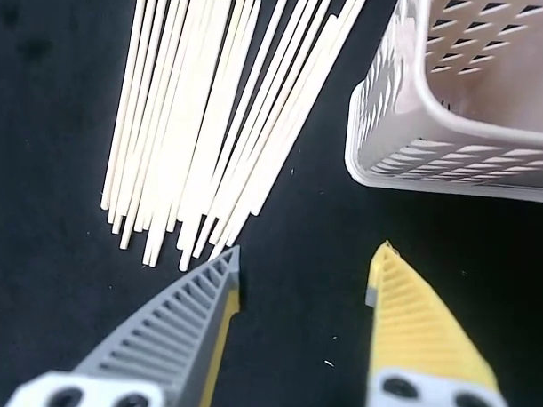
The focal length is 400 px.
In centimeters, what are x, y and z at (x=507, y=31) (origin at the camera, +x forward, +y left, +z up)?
(18.8, -10.9, 8.0)

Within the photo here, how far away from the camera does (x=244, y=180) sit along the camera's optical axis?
27.3 cm

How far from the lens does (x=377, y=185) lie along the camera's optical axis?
27.0cm

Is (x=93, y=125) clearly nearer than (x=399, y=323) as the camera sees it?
No

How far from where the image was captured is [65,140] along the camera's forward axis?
0.924 ft

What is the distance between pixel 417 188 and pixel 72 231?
23.5 centimetres

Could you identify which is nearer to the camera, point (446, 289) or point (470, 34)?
point (470, 34)

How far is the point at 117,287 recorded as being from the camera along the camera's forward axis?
0.900ft

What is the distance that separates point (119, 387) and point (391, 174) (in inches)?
7.65

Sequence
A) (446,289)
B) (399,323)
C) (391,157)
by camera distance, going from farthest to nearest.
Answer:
(446,289) > (391,157) > (399,323)

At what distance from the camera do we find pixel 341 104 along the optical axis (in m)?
0.275

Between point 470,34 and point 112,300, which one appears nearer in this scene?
point 470,34

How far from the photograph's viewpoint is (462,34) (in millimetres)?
193

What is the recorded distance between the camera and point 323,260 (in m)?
0.270

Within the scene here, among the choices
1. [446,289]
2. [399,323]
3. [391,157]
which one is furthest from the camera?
[446,289]

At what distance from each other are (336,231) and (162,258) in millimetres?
119

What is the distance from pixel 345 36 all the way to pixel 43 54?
8.45 inches

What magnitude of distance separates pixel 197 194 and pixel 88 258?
3.43 inches

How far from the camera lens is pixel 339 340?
0.267 m

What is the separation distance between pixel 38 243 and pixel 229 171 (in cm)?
14.2

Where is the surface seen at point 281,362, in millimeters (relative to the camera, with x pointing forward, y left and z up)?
(267, -6, -104)

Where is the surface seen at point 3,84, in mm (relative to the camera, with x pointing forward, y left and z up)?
(286, 193, 85)

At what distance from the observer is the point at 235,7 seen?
0.920 feet
